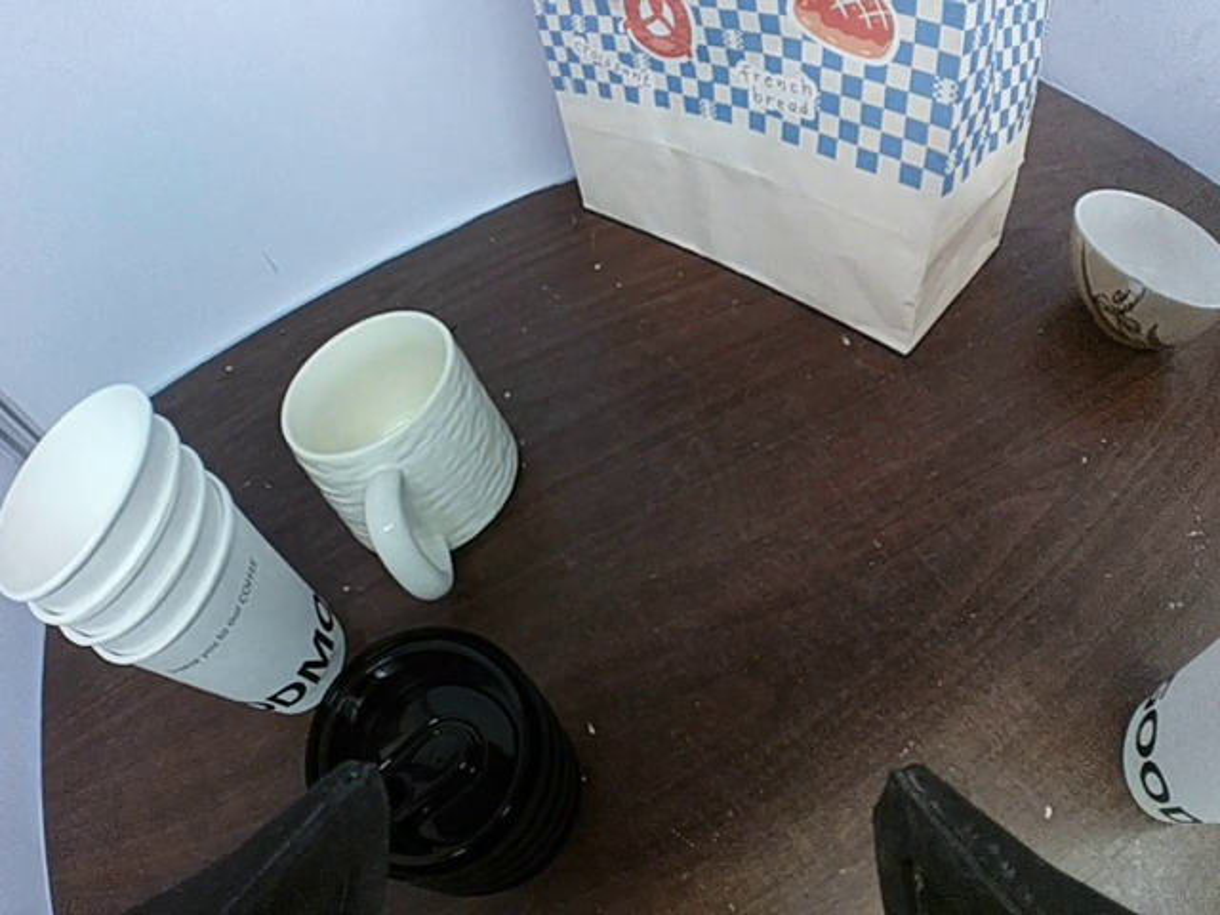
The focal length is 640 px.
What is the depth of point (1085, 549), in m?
0.254
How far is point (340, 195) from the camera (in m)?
0.459
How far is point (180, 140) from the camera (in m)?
0.360
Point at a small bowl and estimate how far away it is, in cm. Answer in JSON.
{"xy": [1146, 262], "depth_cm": 31.6}
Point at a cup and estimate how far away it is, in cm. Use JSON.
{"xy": [384, 467], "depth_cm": 25.5}
